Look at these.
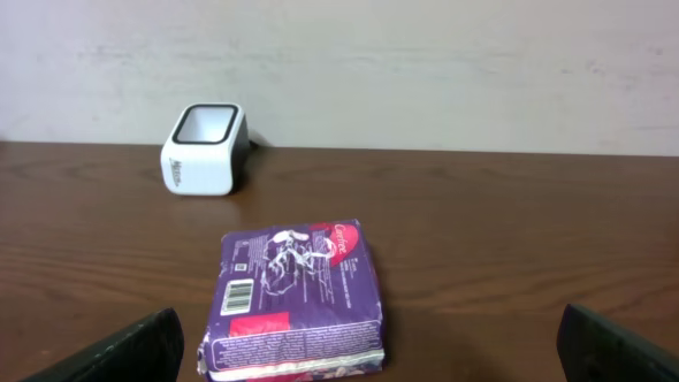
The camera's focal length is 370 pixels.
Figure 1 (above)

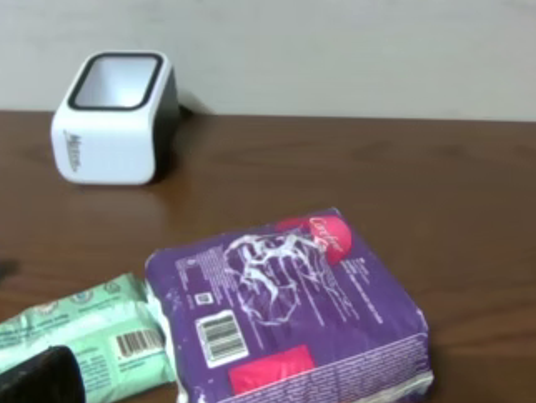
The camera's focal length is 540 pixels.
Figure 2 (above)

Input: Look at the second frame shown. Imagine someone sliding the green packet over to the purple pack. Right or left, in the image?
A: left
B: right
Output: B
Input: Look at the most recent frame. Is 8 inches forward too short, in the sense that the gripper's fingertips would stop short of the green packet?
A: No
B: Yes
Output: A
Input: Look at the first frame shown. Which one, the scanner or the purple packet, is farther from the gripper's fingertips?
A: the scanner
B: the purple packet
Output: A
